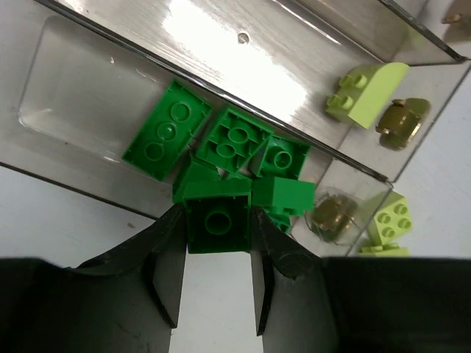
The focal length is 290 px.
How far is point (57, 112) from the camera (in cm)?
18.9
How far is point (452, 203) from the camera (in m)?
0.278
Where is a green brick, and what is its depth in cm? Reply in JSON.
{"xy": [179, 115], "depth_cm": 19.3}
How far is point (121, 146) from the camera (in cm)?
20.4
